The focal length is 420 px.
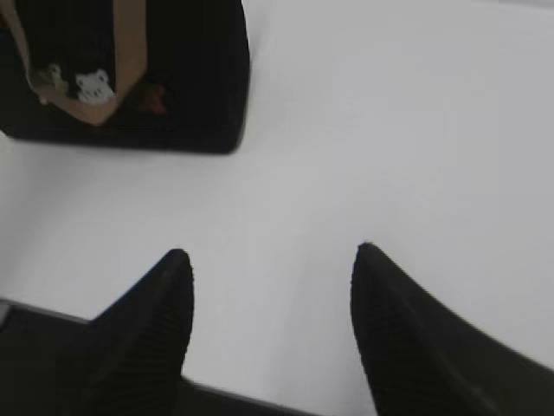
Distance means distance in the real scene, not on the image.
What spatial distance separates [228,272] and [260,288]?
30mm

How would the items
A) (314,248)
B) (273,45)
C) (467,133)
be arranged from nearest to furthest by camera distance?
(314,248) < (467,133) < (273,45)

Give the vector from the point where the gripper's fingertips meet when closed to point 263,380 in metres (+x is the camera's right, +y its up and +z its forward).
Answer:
(-0.010, -0.110, 0.188)

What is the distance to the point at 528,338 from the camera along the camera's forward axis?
316 mm

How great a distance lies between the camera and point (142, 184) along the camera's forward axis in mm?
404

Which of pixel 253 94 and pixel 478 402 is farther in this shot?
pixel 253 94

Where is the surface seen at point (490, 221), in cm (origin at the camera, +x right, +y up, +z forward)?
(18.1, -2.5, 36.7)

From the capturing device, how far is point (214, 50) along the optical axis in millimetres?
352

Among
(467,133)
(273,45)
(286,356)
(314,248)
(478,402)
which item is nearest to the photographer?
(478,402)

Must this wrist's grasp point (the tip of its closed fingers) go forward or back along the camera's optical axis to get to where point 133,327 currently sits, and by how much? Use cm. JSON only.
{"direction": "back", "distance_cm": 4.2}

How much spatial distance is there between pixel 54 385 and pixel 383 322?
0.210 feet

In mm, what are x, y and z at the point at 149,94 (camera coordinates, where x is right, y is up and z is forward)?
(-114, 86, 374)

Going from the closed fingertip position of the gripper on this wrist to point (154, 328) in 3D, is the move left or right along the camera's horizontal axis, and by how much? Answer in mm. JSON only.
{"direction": "left", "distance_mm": 23}

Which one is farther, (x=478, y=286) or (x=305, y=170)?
(x=305, y=170)

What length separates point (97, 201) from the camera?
0.396 metres

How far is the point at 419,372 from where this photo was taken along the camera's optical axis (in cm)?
7.3

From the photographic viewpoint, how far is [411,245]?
35.9 centimetres

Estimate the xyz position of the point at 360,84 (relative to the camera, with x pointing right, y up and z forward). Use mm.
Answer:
(87, 115, 456)

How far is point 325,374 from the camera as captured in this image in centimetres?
30.9

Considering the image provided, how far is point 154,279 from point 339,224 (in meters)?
0.286

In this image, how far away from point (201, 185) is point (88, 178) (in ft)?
0.361

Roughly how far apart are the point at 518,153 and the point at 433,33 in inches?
7.03

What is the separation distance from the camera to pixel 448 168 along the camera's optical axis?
39.6cm

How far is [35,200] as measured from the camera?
1.312ft

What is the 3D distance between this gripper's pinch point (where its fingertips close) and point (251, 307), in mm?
227

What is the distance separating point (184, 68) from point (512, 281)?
1.037 feet

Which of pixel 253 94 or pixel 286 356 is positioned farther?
pixel 253 94
